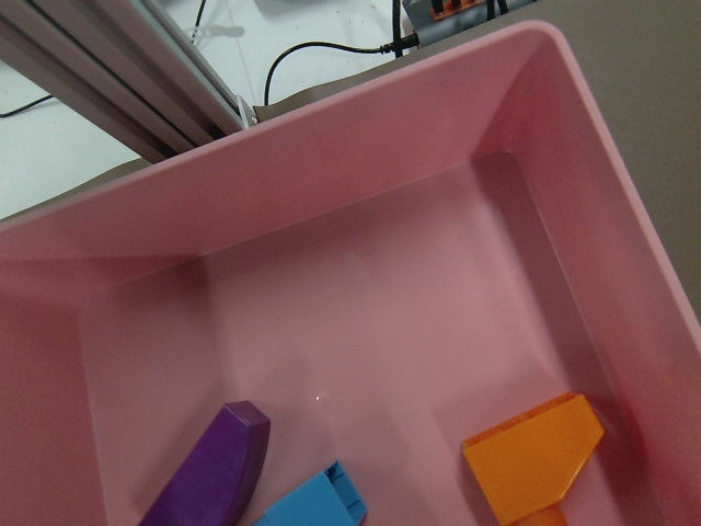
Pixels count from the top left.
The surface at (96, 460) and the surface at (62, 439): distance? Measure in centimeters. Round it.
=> Approximately 3 cm.
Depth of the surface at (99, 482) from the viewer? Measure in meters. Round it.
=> Approximately 0.31 m.
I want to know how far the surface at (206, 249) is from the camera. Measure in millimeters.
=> Approximately 324 mm.
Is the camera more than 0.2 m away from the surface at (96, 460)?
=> Yes.
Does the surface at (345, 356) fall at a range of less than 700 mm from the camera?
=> Yes.
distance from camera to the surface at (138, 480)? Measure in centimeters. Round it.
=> Approximately 31 cm.
